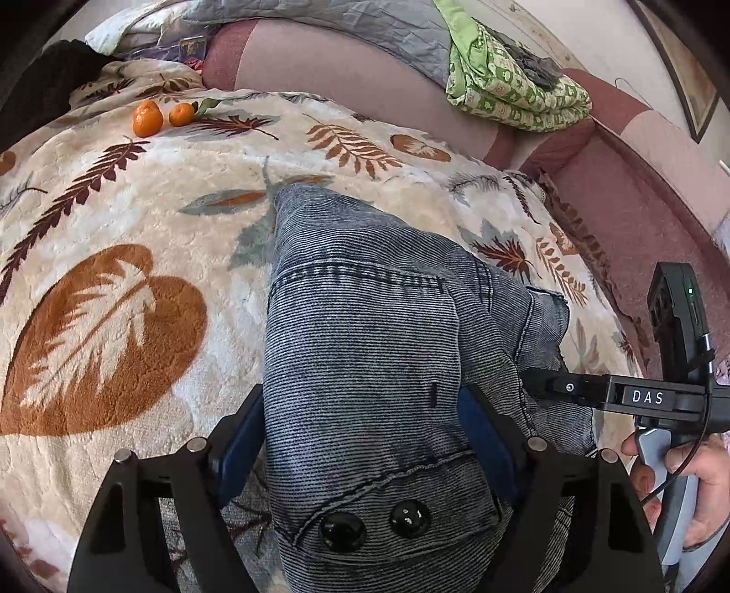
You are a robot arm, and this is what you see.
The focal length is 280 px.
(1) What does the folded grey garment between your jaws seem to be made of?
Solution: Denim fabric
(2) The point at [529, 292] vs the point at [130, 303]: how much deeper into the scene is the first?
Solution: Approx. 57 mm.
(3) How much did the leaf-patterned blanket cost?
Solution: I can't tell what the blanket cost from a photo.
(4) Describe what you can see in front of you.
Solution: A folded grey denim garment lies on a cream blanket with a leaf pattern, with two small orange fruits further back, cushioned furniture behind, and a hand holding a second gripper marked DAS on the right.
